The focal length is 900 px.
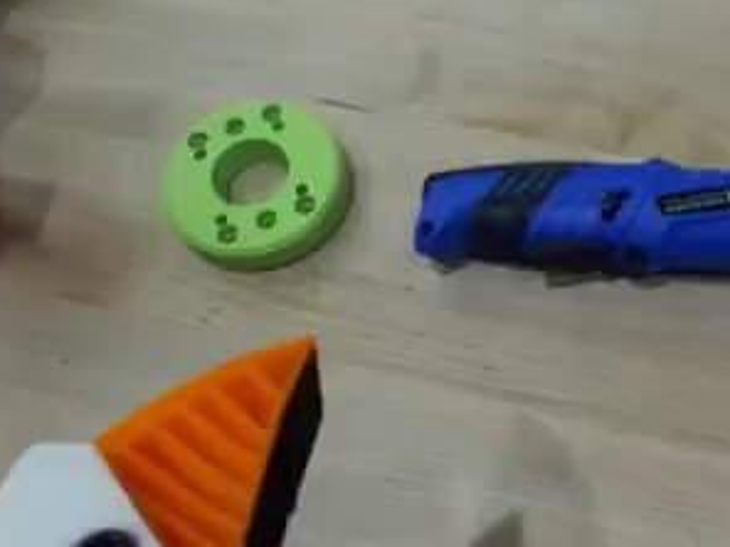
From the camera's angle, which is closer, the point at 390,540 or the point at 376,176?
the point at 390,540

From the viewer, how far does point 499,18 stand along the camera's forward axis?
1.598 ft

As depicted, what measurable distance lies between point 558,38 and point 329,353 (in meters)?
0.21

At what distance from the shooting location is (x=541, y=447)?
384 mm

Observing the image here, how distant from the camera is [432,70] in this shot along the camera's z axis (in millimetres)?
482

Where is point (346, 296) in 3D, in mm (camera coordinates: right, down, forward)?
(-8, 11, 437)

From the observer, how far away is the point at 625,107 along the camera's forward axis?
447mm

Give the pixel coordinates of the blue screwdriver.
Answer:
(652, 218)

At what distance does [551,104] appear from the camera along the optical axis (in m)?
0.46

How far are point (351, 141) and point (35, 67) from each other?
0.623 feet

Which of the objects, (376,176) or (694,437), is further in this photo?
(376,176)

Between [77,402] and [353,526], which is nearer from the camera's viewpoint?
[353,526]

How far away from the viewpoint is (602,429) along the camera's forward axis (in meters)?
0.38

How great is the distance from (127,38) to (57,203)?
10.6cm

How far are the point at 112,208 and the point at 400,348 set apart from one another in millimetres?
172

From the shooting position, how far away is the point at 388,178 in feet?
1.51

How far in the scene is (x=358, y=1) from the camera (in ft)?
1.68

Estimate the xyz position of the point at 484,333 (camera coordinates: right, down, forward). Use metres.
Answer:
(0.055, 0.028, 0.413)
